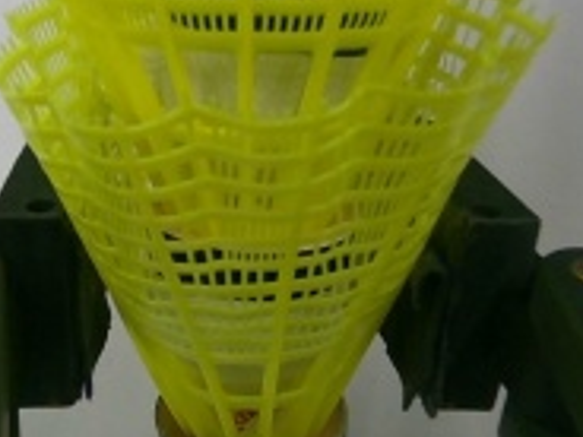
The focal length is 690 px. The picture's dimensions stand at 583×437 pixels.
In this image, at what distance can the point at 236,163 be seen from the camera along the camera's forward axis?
6.5 centimetres

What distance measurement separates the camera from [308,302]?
7.7 centimetres

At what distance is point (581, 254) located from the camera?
0.285ft

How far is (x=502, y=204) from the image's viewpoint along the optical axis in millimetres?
89

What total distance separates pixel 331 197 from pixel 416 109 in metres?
0.012

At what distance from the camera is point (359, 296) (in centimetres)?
7.9

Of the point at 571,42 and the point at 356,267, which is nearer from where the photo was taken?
the point at 356,267

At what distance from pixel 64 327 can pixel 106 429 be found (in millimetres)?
71

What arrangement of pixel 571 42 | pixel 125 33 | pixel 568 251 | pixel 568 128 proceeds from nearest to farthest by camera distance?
pixel 125 33 < pixel 568 251 < pixel 568 128 < pixel 571 42

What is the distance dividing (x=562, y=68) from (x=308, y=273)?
186 mm

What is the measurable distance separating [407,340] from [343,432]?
1.5cm

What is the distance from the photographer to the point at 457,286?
0.282 feet

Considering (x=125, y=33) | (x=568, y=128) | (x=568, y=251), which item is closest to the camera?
(x=125, y=33)

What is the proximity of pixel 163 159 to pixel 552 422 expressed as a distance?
5.3 centimetres

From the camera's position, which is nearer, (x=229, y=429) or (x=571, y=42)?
(x=229, y=429)

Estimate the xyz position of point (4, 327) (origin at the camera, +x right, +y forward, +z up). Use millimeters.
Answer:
(-29, 67, -11)

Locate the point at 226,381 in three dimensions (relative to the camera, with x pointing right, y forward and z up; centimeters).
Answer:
(-0.8, 8.2, -1.9)

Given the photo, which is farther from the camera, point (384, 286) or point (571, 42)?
point (571, 42)

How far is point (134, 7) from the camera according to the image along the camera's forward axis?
0.065 meters

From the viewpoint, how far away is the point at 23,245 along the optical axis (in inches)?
3.11

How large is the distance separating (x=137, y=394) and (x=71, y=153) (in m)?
0.096

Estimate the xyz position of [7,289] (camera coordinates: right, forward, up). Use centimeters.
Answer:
(-3.3, 7.6, -0.8)

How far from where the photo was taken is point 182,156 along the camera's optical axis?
6.3 cm
